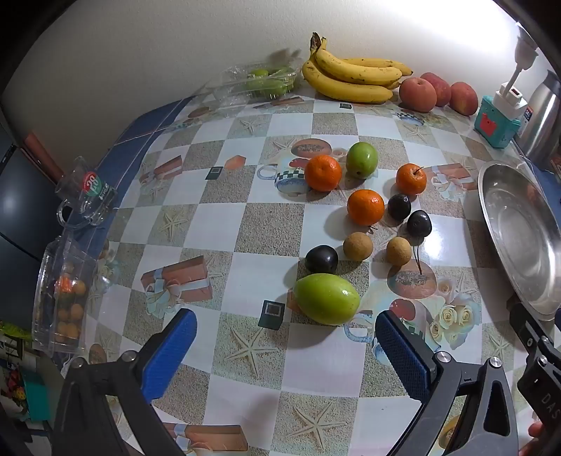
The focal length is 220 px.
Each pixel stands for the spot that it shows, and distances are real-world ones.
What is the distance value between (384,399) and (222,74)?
61.6 cm

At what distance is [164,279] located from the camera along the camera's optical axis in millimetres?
217

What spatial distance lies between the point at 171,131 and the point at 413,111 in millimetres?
473

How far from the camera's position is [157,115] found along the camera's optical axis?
440 mm

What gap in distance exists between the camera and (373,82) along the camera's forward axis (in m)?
0.271

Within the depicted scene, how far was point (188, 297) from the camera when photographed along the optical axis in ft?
0.665

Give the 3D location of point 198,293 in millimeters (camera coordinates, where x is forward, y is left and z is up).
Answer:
(203, 87, -47)

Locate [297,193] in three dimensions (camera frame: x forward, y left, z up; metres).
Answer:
(0.237, -0.015, 0.060)

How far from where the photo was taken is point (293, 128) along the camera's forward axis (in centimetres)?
28.9

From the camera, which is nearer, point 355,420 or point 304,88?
point 355,420

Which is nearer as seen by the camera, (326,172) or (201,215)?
(326,172)

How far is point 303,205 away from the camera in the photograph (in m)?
0.229

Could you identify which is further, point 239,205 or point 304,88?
point 304,88

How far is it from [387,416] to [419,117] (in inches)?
16.90

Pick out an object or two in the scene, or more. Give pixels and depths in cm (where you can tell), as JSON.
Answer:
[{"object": "glass mug", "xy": [84, 195]}, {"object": "large green fruit", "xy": [326, 298], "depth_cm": 15.1}]

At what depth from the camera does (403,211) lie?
0.626ft

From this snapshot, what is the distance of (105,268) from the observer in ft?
0.790

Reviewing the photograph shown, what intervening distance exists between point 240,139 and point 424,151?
0.276m
